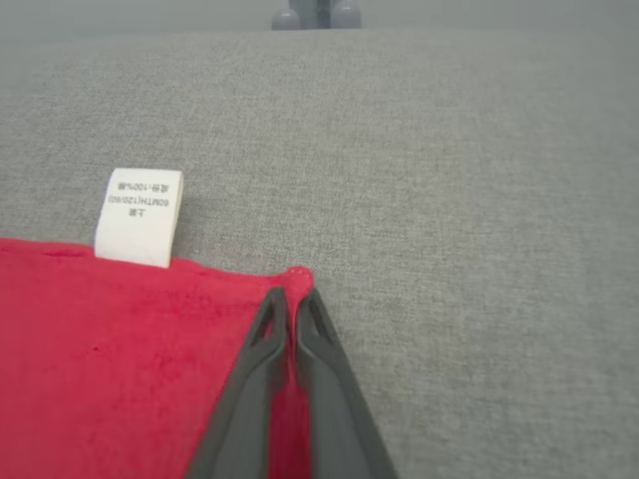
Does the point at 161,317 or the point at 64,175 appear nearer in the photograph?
the point at 161,317

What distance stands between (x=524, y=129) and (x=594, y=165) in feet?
0.100

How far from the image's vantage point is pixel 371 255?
11.9cm

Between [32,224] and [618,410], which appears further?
[32,224]

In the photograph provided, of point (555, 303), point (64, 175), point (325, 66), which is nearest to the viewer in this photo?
point (555, 303)

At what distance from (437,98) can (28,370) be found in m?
0.200

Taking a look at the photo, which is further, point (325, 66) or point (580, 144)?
point (325, 66)

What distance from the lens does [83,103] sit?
0.625 feet

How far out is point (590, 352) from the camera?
99 millimetres

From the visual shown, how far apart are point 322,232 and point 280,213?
1.9cm

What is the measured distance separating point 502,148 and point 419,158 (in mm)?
35

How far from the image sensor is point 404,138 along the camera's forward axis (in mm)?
153

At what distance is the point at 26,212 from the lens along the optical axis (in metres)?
0.140

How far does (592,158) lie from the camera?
0.142 metres

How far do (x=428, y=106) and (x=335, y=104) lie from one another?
44mm

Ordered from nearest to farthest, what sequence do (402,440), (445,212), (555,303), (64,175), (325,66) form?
(402,440), (555,303), (445,212), (64,175), (325,66)

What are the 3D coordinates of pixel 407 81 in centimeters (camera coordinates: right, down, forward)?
(4.4, -8.1, 18.0)

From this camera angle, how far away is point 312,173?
14.3 centimetres

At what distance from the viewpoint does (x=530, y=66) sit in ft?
0.600

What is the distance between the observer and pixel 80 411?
83 millimetres

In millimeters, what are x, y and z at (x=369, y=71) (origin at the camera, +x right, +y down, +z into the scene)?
(26, -90, 187)

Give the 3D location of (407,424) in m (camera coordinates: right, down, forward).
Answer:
(0.024, 0.051, 0.089)

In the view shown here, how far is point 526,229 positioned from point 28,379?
17.3 centimetres
